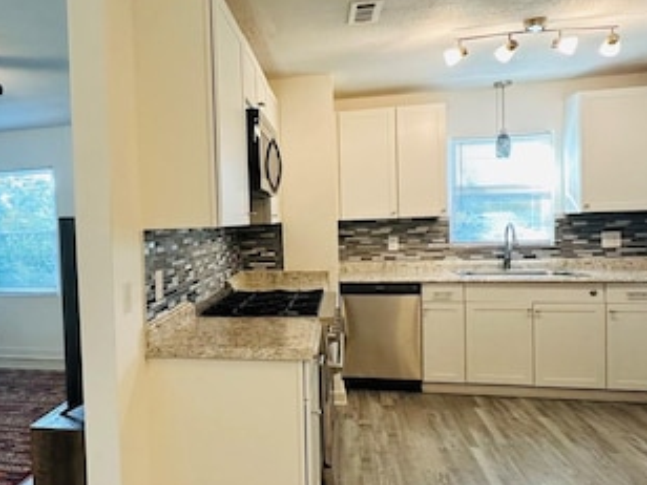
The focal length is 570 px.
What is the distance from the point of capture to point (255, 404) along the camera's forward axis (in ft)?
6.85

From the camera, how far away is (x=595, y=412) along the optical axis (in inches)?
172

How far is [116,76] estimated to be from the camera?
6.09 ft

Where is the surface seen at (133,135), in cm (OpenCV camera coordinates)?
(-71, -40, 200)

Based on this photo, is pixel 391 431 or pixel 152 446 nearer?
pixel 152 446

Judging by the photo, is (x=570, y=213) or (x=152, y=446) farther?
(x=570, y=213)

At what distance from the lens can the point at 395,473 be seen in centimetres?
318

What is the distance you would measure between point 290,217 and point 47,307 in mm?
2835

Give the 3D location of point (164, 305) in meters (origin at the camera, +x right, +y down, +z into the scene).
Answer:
(-0.71, 0.28, 2.43)

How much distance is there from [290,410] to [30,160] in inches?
180

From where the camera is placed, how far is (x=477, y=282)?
4.57 m

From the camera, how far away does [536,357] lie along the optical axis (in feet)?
15.0

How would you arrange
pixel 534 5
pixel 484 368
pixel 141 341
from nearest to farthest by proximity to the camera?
1. pixel 141 341
2. pixel 534 5
3. pixel 484 368

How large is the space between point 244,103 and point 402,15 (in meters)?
1.06

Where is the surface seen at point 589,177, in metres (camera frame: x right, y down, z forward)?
(1.87, -0.48, 4.80)

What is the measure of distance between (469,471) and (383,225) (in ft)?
7.69

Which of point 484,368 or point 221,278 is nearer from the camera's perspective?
point 221,278

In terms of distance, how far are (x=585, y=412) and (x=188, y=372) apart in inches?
128

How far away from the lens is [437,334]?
4613 mm

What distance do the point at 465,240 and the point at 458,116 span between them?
3.40ft

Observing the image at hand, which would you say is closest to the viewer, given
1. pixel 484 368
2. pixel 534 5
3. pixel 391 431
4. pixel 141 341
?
pixel 141 341

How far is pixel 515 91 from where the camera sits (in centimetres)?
511

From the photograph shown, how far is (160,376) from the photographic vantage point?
82.6 inches
